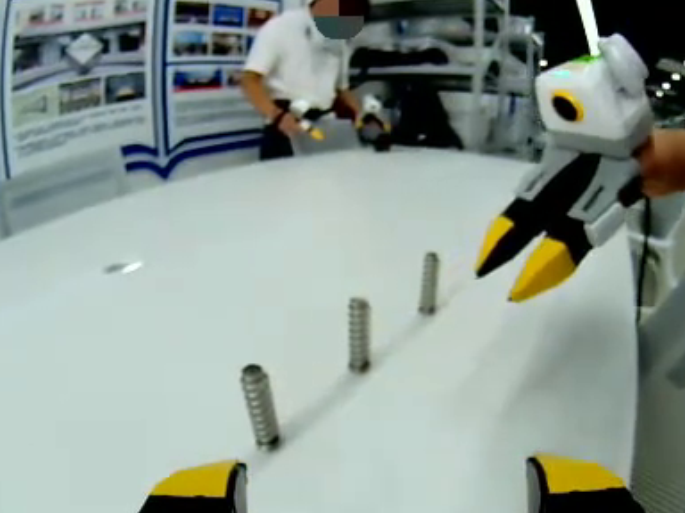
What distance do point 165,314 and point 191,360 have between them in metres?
0.094

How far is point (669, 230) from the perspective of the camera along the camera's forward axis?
0.773m

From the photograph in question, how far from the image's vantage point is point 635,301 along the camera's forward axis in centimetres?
35.4

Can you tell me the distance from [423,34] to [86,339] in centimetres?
321.1

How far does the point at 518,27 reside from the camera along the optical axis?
268.1 centimetres

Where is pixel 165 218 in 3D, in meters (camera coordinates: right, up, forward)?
(-0.354, 0.081, 0.695)

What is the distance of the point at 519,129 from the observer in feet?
8.752

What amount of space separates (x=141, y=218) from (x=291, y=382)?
0.619 meters

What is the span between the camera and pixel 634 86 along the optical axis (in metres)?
0.174

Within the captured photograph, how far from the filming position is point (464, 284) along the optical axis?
0.405m

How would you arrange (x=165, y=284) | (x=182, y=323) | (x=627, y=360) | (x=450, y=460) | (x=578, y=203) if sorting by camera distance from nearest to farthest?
(x=450, y=460), (x=578, y=203), (x=627, y=360), (x=182, y=323), (x=165, y=284)

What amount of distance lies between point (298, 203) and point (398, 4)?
235.3 cm

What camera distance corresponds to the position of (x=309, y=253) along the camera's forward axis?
1.619 ft

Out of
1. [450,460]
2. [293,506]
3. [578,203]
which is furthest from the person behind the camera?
[578,203]

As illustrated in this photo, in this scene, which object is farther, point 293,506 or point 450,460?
point 450,460

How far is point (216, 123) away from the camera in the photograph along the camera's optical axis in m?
2.302

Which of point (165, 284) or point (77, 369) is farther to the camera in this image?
point (165, 284)

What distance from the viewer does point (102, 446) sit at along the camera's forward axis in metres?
0.193

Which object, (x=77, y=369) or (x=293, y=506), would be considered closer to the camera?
(x=293, y=506)

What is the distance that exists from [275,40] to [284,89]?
0.220 metres

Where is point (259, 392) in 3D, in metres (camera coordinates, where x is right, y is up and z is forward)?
(-0.045, -0.071, 0.188)

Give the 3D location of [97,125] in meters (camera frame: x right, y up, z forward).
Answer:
(-1.364, 0.744, 1.684)

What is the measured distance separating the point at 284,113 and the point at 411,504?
56.10 inches
